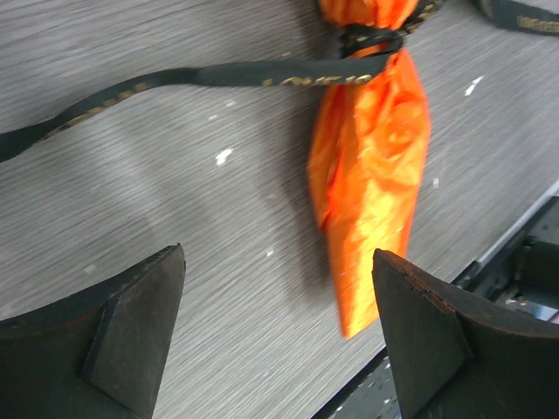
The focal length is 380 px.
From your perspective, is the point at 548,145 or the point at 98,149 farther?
the point at 548,145

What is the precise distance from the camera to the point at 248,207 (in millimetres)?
210

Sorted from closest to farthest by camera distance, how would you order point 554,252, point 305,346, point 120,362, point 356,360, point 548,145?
point 120,362
point 305,346
point 356,360
point 554,252
point 548,145

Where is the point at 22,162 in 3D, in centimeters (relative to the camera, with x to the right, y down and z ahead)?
(-10.3, -1.9, 15.1)

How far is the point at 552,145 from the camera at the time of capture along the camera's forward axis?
406 millimetres

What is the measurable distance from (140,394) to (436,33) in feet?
0.96

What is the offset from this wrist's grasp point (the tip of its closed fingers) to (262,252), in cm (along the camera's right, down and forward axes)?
(-0.8, 0.6, 7.1)

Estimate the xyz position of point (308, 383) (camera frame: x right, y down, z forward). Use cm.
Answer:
(2.0, 11.8, 25.5)

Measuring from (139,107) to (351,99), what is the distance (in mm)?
100

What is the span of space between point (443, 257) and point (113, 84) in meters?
0.28

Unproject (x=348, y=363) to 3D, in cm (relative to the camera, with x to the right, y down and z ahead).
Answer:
(5.1, 11.3, 27.5)

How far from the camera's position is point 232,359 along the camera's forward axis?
219 mm

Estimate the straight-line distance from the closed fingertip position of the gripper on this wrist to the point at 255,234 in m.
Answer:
0.07

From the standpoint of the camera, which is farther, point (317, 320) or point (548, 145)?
point (548, 145)

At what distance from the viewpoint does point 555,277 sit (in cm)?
34.1

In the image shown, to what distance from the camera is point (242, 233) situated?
0.692 feet

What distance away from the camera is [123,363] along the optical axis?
9.4cm

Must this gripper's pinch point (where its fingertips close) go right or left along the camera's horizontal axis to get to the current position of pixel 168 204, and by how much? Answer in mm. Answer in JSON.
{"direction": "left", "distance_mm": 53}

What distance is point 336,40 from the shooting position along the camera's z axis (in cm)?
22.7

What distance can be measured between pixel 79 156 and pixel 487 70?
32.2cm

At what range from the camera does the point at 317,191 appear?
0.21m

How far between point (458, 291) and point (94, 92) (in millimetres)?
158

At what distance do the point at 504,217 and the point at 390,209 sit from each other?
24.1 centimetres

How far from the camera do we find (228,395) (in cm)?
22.1

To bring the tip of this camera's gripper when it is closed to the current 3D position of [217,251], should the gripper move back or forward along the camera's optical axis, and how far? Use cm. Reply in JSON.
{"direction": "forward", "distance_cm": 5.5}

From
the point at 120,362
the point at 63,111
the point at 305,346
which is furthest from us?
the point at 305,346
